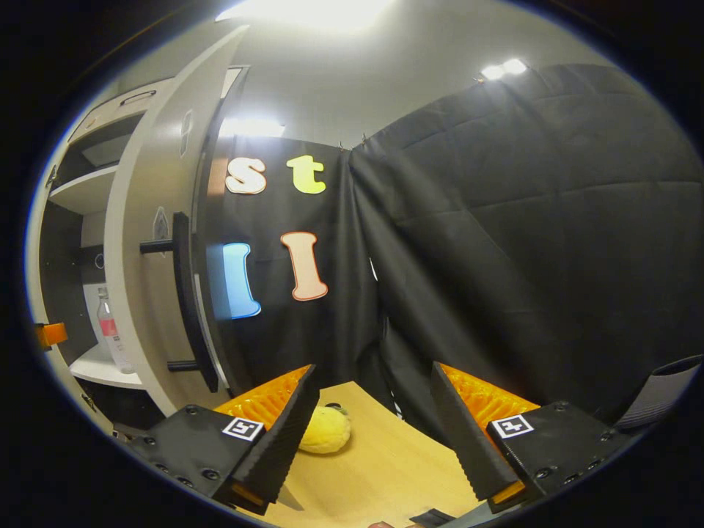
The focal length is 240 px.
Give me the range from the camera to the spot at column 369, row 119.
214.6cm.
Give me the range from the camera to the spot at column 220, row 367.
28.8cm.
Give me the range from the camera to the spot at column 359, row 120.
215.6cm.
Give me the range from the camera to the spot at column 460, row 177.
69.9cm.
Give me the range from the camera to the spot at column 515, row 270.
55.4cm.
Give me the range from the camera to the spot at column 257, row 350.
72.1cm.
